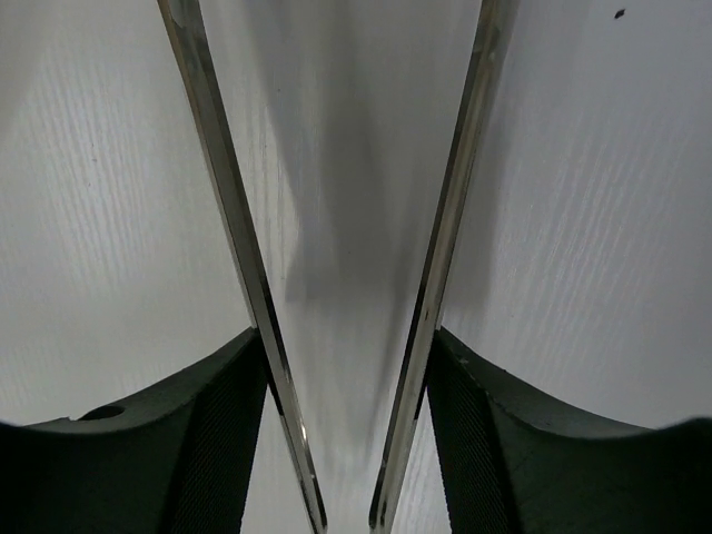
Seen from the camera, point (189, 19) lies at a depth of 5 inches.
From the camera's viewpoint, the closer of point (694, 317) and point (691, 119) is point (691, 119).
The estimated depth of point (546, 225) from the camera is 6 inches.
Point (513, 209) has a depth from the camera of 5 inches.
The estimated depth of point (555, 226) from the camera is 6 inches.
